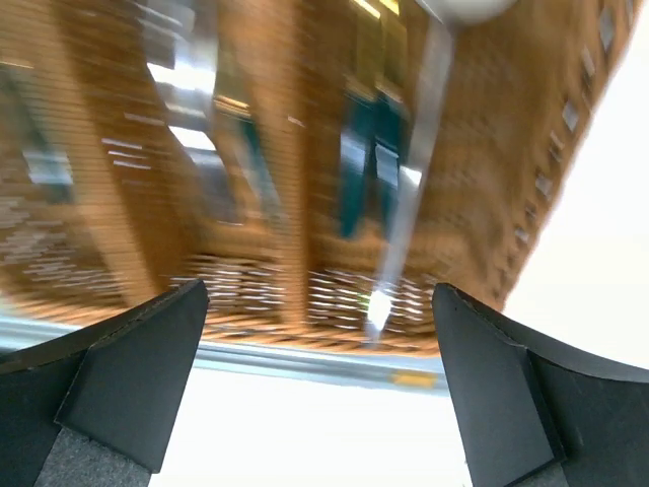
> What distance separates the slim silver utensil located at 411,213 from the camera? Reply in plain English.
Looking through the camera, the slim silver utensil located at 411,213 is about 231 millimeters away.
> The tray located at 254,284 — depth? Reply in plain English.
The camera sees the tray located at 254,284 at a depth of 259 millimeters.
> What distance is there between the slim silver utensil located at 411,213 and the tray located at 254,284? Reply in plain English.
The slim silver utensil located at 411,213 and the tray located at 254,284 are 110 millimeters apart.
